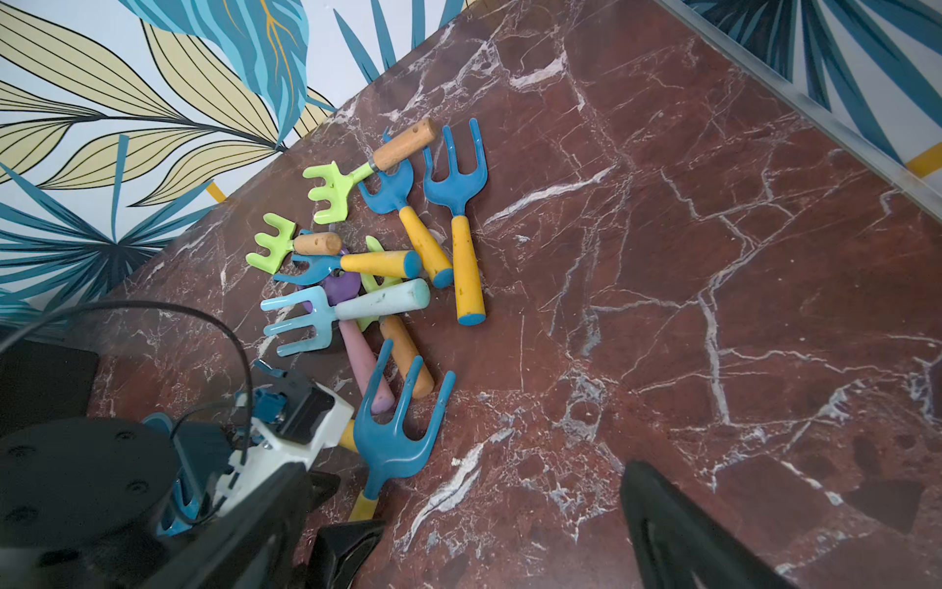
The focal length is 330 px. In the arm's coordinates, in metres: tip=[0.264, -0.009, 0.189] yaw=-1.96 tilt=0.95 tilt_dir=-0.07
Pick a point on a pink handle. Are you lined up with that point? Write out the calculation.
Pink handle: pixel (358, 348)
Spot straight below the gripper: (560, 461)
Offset right in the picture ≈ -0.181 m
Offset up in the picture ≈ 0.090 m
Picture right, in the arm's axes = (cos(yaw), sin(yaw)) = (cos(-1.96), sin(-1.96)) = (-0.379, -0.925)
Picture up, in the arm's axes = (-sin(yaw), cos(yaw)) = (0.925, -0.379)
Move = offset right × picture right + offset up × picture up = -0.181 × (-0.379, -0.925) + 0.090 × (0.925, -0.379) = (0.152, 0.133) m
Goal = tip + move = (0.264, -0.009) + (0.152, 0.133) = (0.416, 0.124) m
Length of the move = √(0.152² + 0.133²) = 0.202 m
Lined up (within 0.02 m)? 0.202 ≥ 0.02, so no
